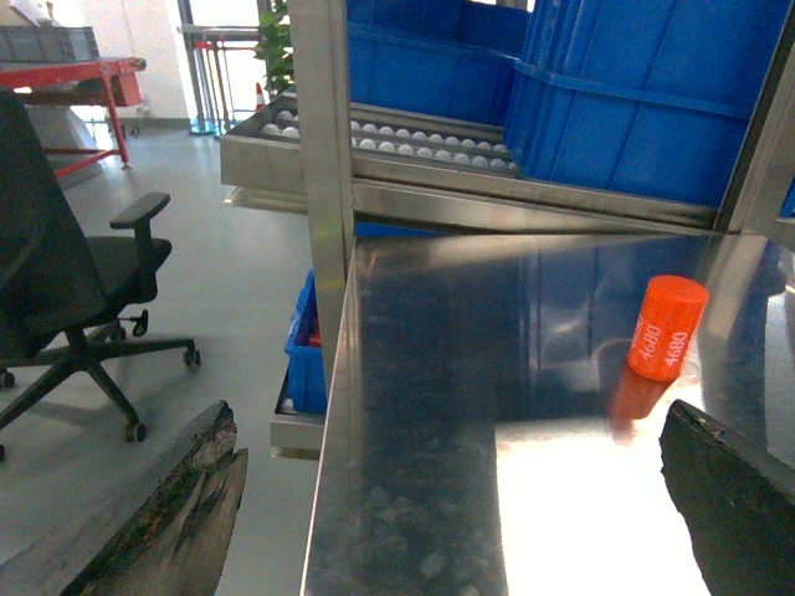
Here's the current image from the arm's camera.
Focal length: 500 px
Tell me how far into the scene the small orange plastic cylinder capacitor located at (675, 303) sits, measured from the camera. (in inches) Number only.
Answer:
15.9
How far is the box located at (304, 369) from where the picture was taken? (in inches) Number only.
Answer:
38.9
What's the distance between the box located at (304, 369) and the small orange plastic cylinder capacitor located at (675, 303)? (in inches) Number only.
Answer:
28.7
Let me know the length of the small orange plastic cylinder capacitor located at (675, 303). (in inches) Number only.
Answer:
3.7
